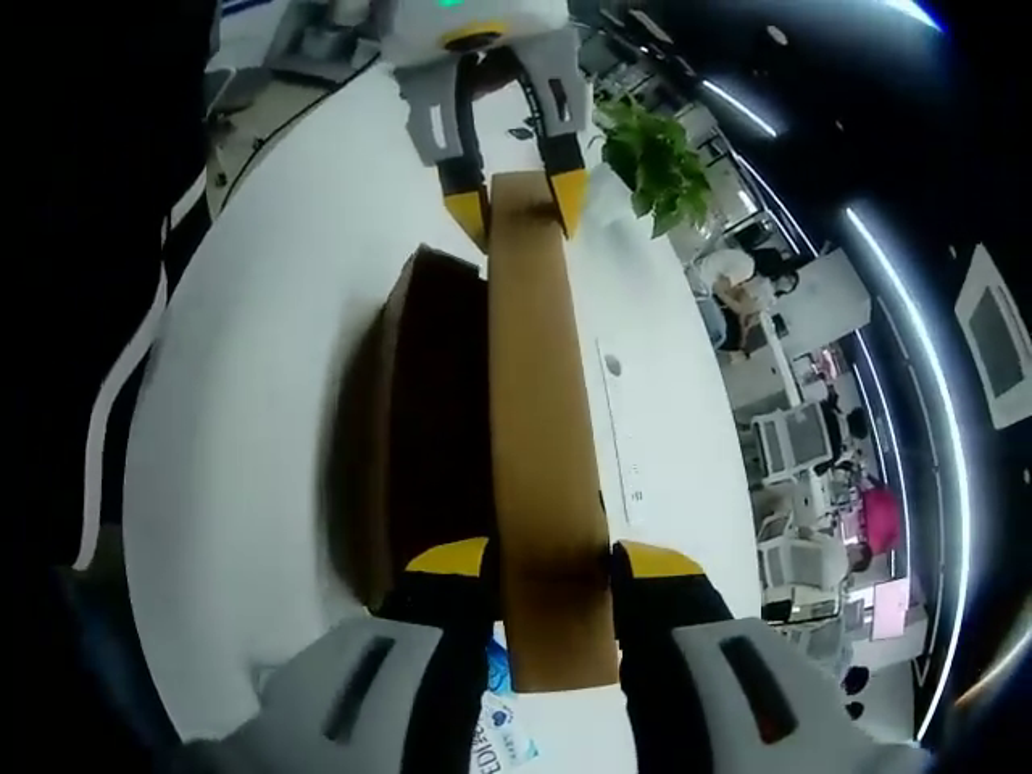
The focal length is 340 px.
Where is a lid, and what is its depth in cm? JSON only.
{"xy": [540, 418], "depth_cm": 13.7}
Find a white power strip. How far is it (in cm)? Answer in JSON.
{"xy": [623, 428], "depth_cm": 52.1}
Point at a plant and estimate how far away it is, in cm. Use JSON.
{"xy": [653, 152], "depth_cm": 52.6}
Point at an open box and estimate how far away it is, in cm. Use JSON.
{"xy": [424, 436], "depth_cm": 21.6}
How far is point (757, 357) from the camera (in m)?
2.620
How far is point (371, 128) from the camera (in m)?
0.414
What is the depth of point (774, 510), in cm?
207.7
